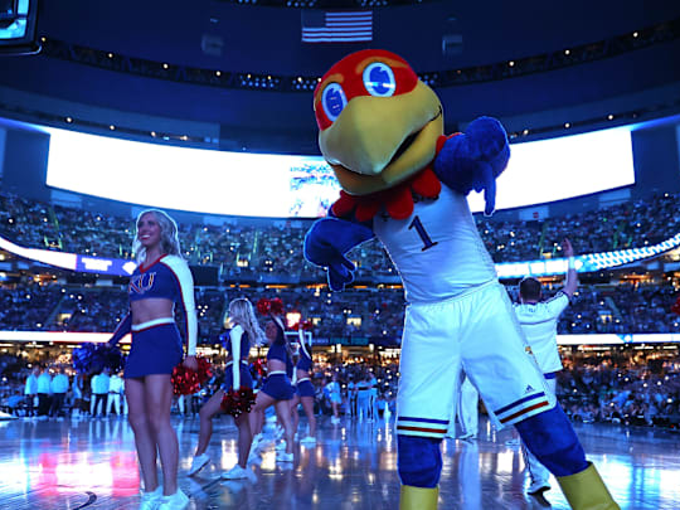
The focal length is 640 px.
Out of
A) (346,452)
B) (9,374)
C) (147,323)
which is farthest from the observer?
(9,374)

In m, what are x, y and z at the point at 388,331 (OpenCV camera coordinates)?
(2.47, 3.91, 32.65)

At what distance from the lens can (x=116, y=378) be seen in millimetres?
19326

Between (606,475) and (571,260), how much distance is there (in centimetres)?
297

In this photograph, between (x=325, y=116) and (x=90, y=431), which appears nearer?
(x=325, y=116)

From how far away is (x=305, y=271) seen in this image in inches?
1476

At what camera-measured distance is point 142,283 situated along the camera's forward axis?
404cm

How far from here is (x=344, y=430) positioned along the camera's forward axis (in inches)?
528

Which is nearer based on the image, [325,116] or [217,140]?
[325,116]

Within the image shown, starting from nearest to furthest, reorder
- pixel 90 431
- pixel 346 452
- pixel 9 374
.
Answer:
pixel 346 452, pixel 90 431, pixel 9 374

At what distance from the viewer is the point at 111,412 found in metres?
21.3

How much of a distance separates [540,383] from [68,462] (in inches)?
215

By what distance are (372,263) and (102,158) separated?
16716 millimetres

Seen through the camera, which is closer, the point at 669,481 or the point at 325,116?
the point at 325,116

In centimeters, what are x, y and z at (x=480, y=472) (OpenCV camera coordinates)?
(129, 200, 587)

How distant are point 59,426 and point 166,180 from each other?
27.0m

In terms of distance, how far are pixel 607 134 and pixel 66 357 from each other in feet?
100

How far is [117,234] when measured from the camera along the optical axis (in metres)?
36.5

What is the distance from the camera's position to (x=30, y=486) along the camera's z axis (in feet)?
15.5

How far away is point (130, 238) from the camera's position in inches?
1432

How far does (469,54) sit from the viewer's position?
30.2 meters

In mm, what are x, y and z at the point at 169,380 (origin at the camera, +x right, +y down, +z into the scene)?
(-1044, 772, 3982)

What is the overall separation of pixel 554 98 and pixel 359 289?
15057 mm
